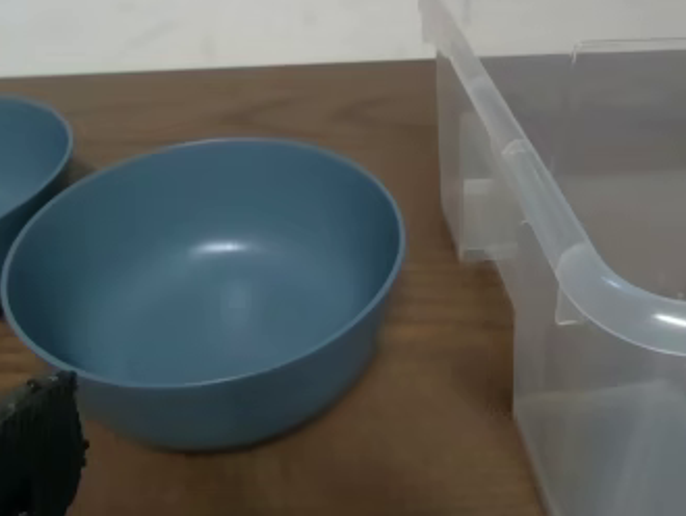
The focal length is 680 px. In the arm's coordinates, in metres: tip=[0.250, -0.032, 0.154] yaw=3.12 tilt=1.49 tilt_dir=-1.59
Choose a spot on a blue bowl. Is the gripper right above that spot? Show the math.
Blue bowl: pixel (202, 269)
Spot straight below the gripper: below the picture
Error right in the picture ≈ -0.096 m
Error up in the picture ≈ 0.219 m
Picture right, in the arm's axes = (cos(yaw), sin(yaw)) = (cos(3.12), sin(3.12)) = (-1.000, 0.022)
Picture up, in the arm's axes = (-sin(yaw), cos(yaw)) = (-0.022, -1.000)
Move = error right · picture right + error up · picture up = -0.096 · (-1.000, 0.022) + 0.219 · (-0.022, -1.000) = (0.091, -0.221) m
Goal = tip + move = (0.250, -0.032) + (0.091, -0.221) = (0.341, -0.253) m
Distance to move = √(0.091² + (-0.221)²) = 0.239 m
Lined up (within 0.02 m)? 0.239 ≥ 0.02, so no
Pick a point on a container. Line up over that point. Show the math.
Container: pixel (626, 86)
Spot straight below the gripper: below the picture
Error right in the picture ≈ 0.149 m
Error up in the picture ≈ 0.322 m
Picture right, in the arm's axes = (cos(yaw), sin(yaw)) = (cos(3.12), sin(3.12)) = (-1.000, 0.022)
Picture up, in the arm's axes = (-sin(yaw), cos(yaw)) = (-0.022, -1.000)
Move = error right · picture right + error up · picture up = 0.149 · (-1.000, 0.022) + 0.322 · (-0.022, -1.000) = (-0.156, -0.319) m
Goal = tip + move = (0.250, -0.032) + (-0.156, -0.319) = (0.094, -0.351) m
Distance to move = √((-0.156)² + (-0.319)²) = 0.355 m
Lined up already (within 0.02 m)? 0.355 ≥ 0.02, so no
